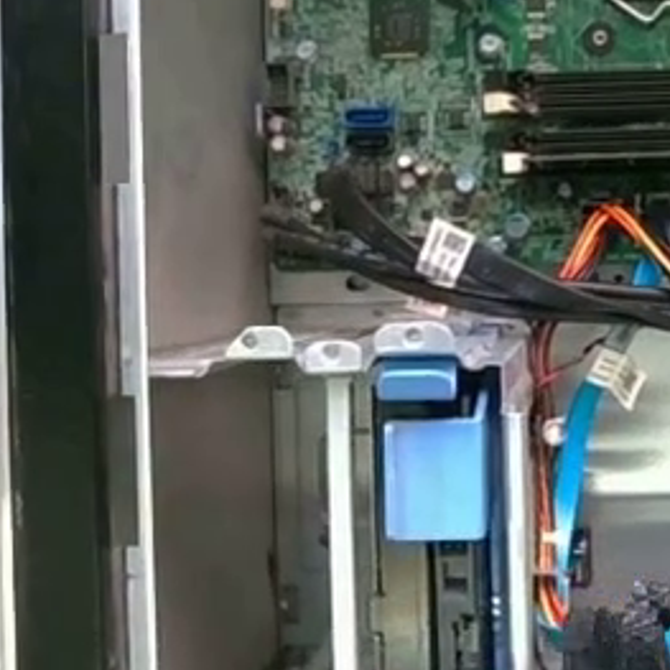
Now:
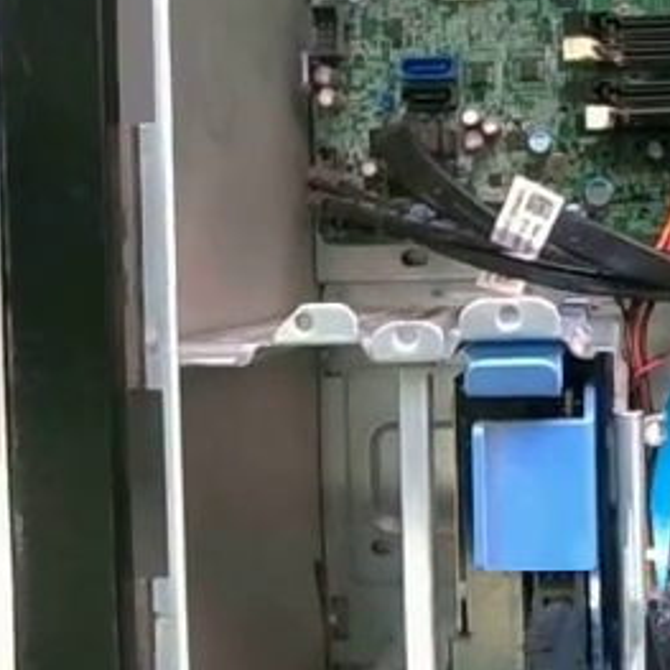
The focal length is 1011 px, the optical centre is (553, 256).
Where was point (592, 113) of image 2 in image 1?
[508, 159]
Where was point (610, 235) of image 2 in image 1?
[514, 267]
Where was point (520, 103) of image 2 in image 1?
[449, 148]
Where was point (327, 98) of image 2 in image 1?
[279, 143]
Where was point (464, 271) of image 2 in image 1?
[397, 296]
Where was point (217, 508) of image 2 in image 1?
[180, 499]
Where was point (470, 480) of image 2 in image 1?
[382, 473]
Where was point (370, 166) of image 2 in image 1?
[317, 204]
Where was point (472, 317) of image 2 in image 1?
[384, 337]
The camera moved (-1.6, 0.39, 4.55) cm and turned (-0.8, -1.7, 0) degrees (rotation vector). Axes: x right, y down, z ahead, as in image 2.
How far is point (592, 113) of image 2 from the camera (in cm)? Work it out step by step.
Match in image 1: (508, 159)
Lens distortion: small
Without the rotation = (508, 159) rotated by (0.8, 1.7, 0) degrees = (538, 145)
Disparity in x = 538 - 592 = -54 px
Pixels from centre = 538 - 553 = -15 px
Depth = (focal length * move right - pixels from centre * move ahead) / disparity = (1011 * (-1.6) - (-15) * 4.55) / (-54) = (-1617.6 - (-68.25)) / (-54) = -1549.35 / (-54) = 28.7 cm
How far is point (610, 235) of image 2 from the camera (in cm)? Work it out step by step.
Match in image 1: (514, 267)
Lens distortion: small
Without the rotation = (514, 267) rotated by (0.8, 1.7, 0) degrees = (544, 253)
Disparity in x = 544 - 610 = -66 px
Pixels from centre = 544 - 553 = -9 px
Depth = (focal length * move right - pixels from centre * move ahead) / disparity = (1011 * (-1.6) - (-9) * 4.55) / (-66) = (-1617.6 - (-40.95)) / (-66) = -1576.65 / (-66) = 23.9 cm
